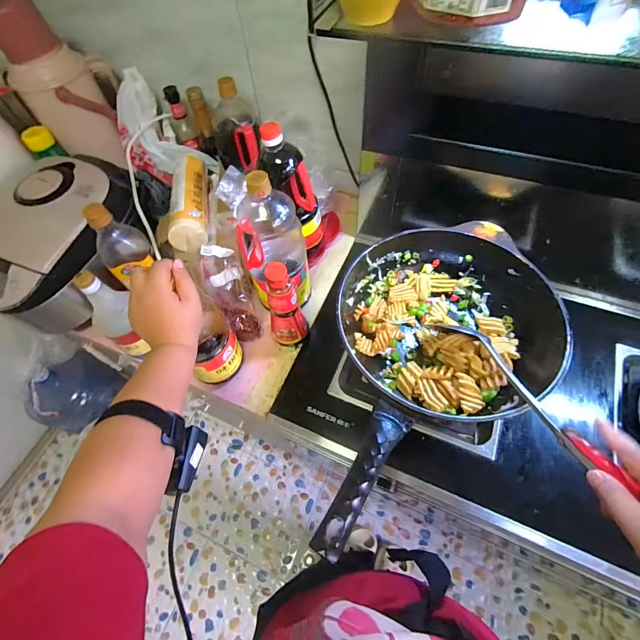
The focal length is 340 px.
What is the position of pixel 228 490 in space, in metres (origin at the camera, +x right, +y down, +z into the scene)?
(-0.340, 0.629, 1.247)

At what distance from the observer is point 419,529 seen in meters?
1.151

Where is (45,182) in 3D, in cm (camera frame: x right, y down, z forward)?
(-49.6, -24.9, 58.7)

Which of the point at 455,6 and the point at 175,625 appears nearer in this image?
the point at 455,6

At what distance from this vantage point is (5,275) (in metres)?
0.552

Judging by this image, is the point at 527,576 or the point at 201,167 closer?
the point at 201,167

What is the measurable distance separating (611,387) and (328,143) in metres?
0.717

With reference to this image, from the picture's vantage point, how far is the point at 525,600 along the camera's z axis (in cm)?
104.9

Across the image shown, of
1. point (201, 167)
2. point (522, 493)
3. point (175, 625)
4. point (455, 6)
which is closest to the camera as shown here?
point (455, 6)

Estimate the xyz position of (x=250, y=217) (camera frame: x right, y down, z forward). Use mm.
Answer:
(-112, -164, 532)

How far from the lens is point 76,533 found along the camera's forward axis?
21.9 centimetres

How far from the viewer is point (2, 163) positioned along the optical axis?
67.1 centimetres

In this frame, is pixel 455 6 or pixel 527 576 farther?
pixel 527 576

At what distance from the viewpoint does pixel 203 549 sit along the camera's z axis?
1152 mm

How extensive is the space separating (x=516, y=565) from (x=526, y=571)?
2.9cm

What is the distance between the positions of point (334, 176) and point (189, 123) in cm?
35.4

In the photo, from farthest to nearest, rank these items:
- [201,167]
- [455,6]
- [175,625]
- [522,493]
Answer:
[175,625] → [201,167] → [522,493] → [455,6]

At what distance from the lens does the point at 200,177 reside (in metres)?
0.668

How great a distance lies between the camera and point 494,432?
559mm

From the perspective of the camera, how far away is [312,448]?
129.3cm

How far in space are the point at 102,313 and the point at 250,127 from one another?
43.8 cm

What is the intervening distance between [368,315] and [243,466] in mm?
965

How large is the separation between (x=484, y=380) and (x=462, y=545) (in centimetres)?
90.8
